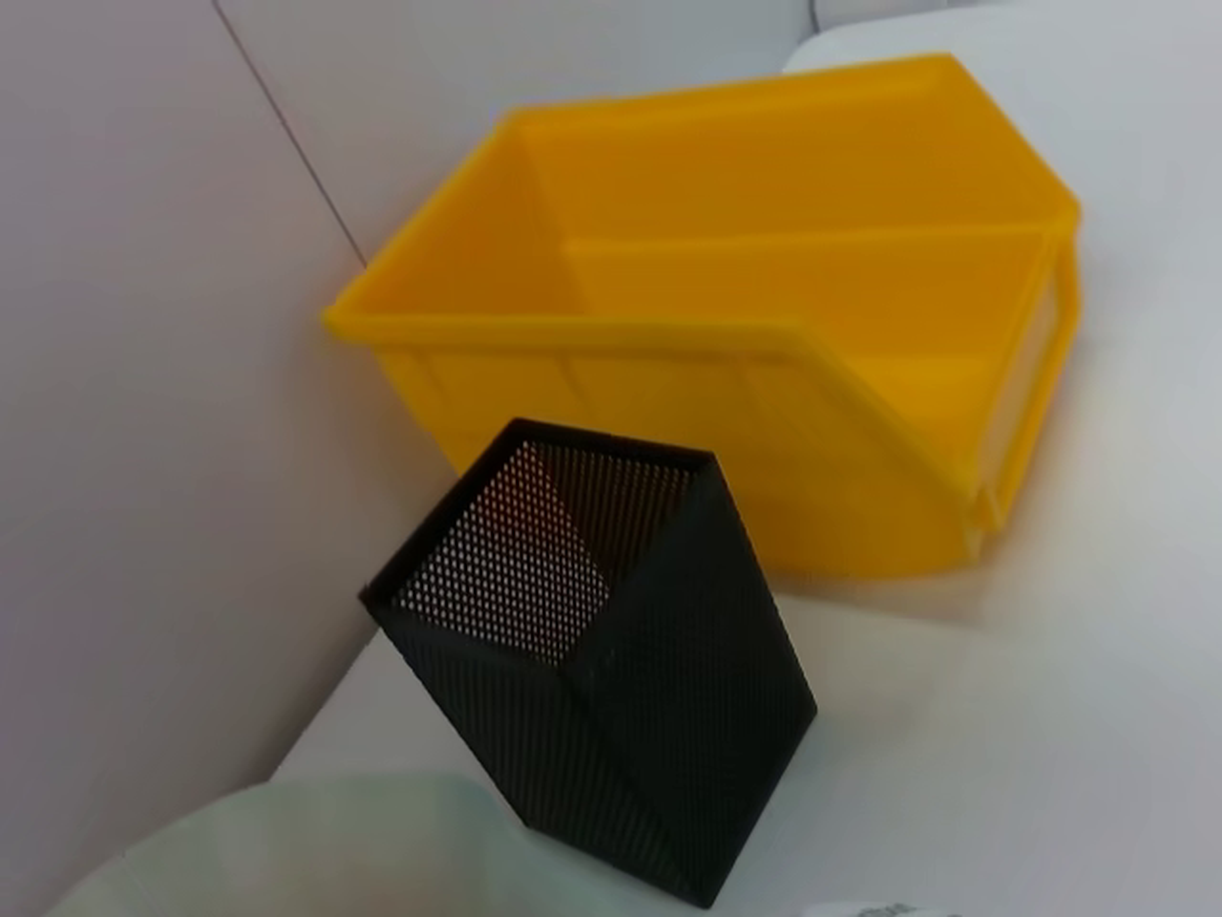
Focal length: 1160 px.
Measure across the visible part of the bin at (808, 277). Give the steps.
Actual size ≈ 23.9 cm
Edge pixels: (393, 385), (1076, 294)
Size in pixels = √((1076 - 393)² + (385 - 294)²) = 689 px
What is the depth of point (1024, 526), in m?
0.385
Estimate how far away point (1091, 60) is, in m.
0.590
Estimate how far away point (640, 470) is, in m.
0.314
